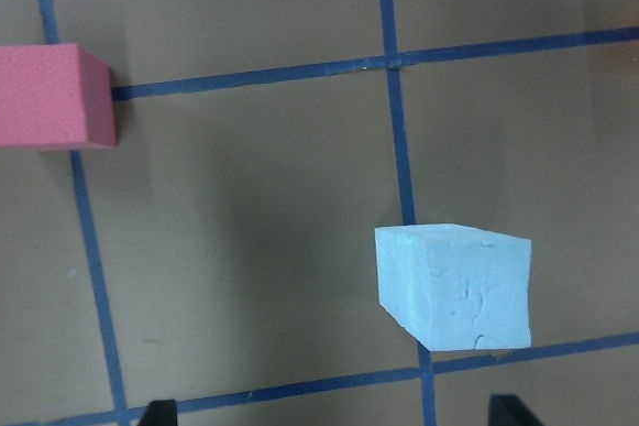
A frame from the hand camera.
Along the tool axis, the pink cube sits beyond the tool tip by 16 centimetres.
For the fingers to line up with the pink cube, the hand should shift 16 centimetres to the left.
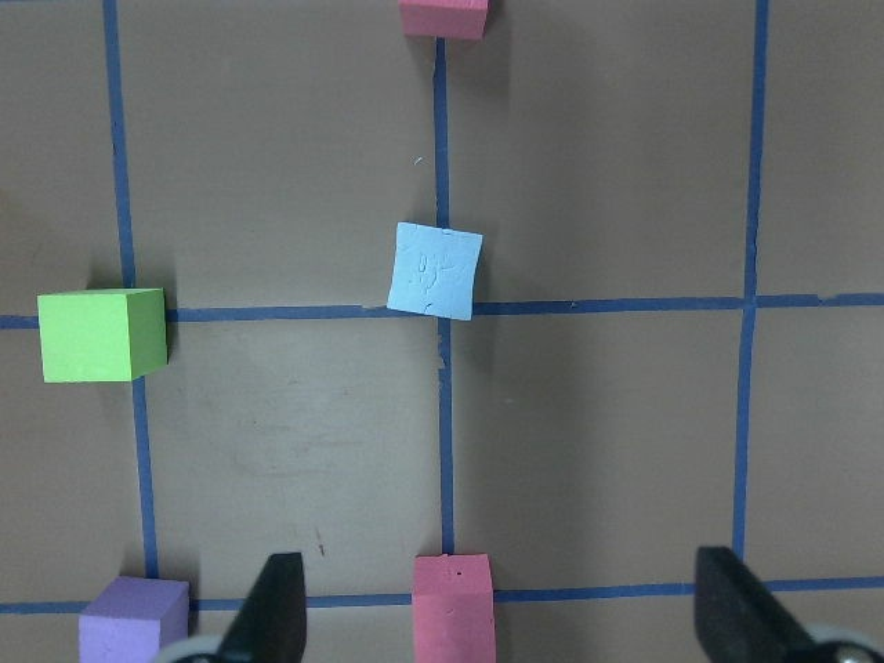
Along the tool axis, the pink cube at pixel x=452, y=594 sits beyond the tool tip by 29 centimetres.
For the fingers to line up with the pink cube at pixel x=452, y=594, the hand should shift 1 centimetre to the left.
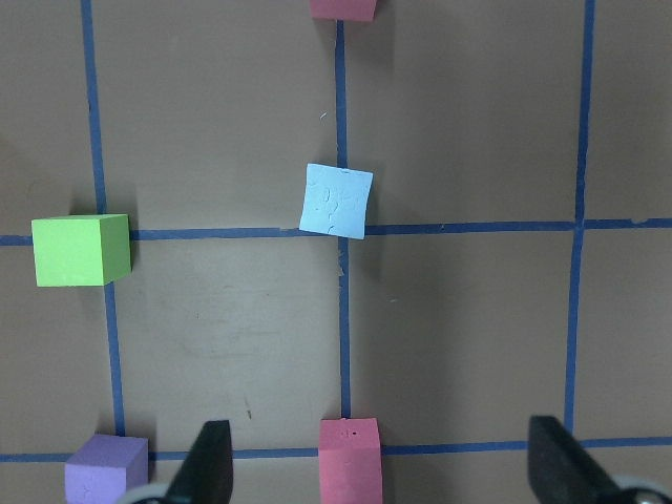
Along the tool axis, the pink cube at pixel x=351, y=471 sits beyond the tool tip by 29 centimetres.
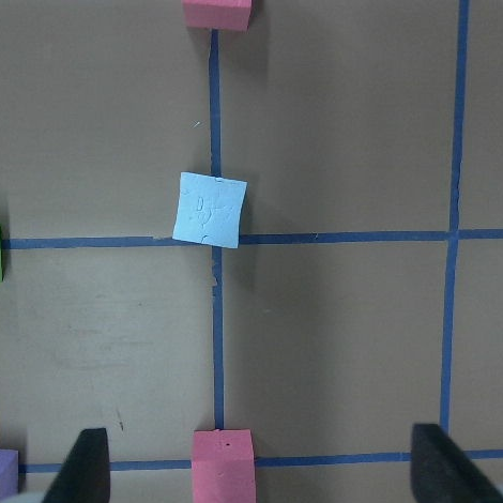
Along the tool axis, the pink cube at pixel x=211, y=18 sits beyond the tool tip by 32 centimetres.
